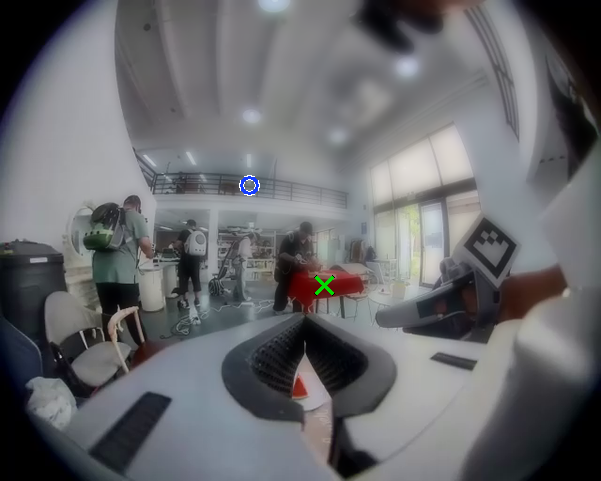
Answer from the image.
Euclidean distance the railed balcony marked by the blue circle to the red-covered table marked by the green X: 4.5 m
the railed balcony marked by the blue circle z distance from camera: 4.6 m
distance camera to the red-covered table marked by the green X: 1.5 m
